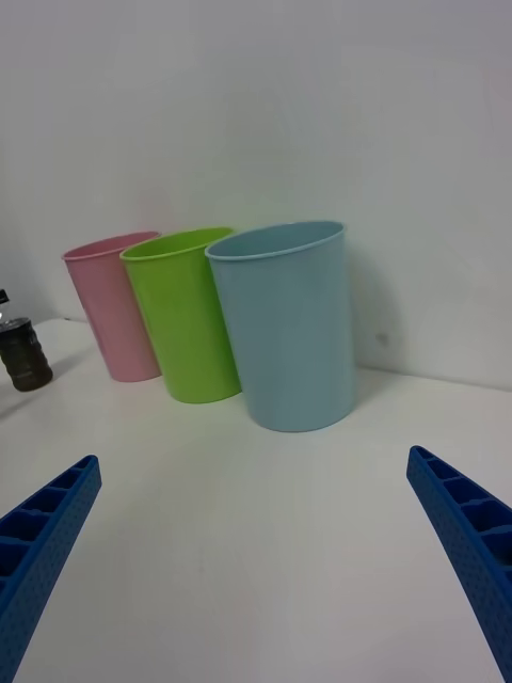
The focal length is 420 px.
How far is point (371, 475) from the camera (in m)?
0.419
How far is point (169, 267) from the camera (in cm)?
52.0
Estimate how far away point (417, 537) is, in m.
0.349
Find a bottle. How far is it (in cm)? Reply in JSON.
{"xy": [20, 349], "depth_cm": 74.5}
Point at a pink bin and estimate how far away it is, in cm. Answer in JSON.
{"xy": [104, 288], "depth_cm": 64.0}
